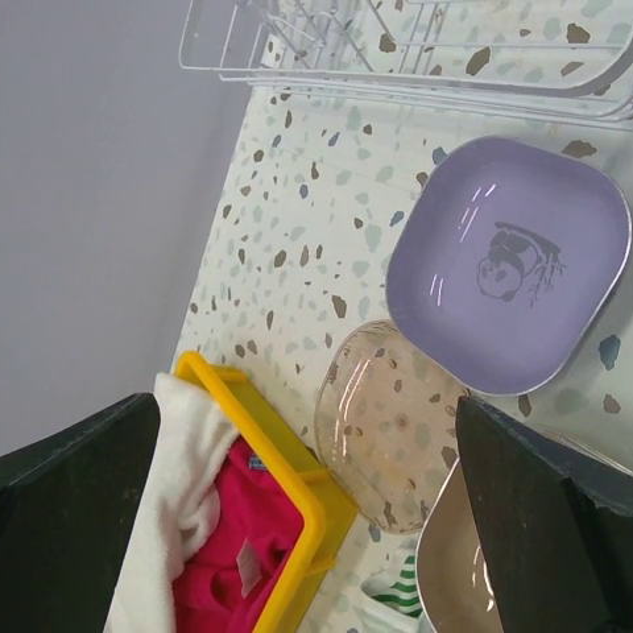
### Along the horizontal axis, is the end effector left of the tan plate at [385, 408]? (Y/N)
Y

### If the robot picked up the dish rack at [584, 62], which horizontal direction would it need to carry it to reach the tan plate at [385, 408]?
left

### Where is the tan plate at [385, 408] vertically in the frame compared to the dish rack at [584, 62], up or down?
down

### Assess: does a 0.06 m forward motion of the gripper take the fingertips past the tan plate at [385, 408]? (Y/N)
N

